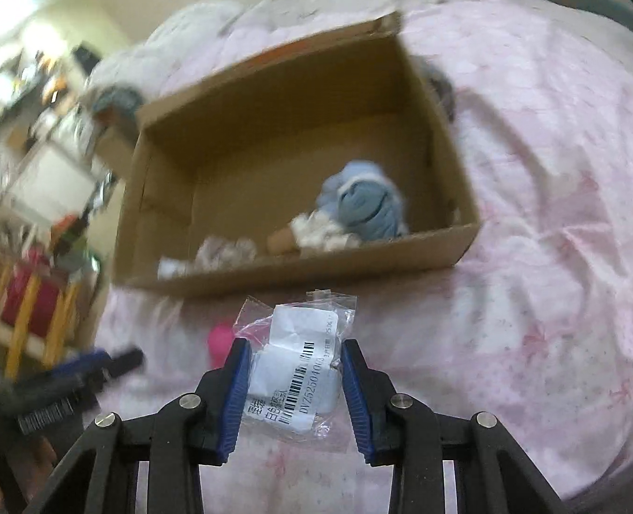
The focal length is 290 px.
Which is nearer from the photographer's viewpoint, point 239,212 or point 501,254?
point 501,254

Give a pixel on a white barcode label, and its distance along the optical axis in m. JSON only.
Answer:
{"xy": [299, 366], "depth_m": 0.113}

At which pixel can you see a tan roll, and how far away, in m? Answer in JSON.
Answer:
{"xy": [282, 241], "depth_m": 0.268}

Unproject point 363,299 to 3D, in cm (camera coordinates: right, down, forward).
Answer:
(3.6, 3.2, 21.4)

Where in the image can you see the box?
[299,273]

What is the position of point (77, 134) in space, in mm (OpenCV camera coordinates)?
(-2289, -1264, 1890)

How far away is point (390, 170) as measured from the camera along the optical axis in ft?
0.867

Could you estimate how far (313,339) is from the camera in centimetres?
12.2

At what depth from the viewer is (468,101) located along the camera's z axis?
29.4 cm

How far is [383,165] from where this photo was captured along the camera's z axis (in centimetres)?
26.8

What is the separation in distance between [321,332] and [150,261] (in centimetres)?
21.9

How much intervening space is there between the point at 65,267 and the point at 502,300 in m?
2.029

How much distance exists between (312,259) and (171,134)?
0.243 m

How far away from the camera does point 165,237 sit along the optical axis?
0.286 metres

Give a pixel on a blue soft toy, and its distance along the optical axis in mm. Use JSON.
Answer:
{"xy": [364, 205], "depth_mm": 195}

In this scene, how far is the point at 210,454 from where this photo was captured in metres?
0.059

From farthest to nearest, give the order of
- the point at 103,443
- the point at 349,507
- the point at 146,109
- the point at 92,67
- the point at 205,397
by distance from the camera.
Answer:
the point at 92,67, the point at 146,109, the point at 349,507, the point at 205,397, the point at 103,443

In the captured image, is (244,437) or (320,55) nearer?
(244,437)

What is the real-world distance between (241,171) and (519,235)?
30.1 centimetres

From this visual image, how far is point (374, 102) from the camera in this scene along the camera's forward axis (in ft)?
0.875

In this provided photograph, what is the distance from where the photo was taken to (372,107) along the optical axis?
0.274 meters
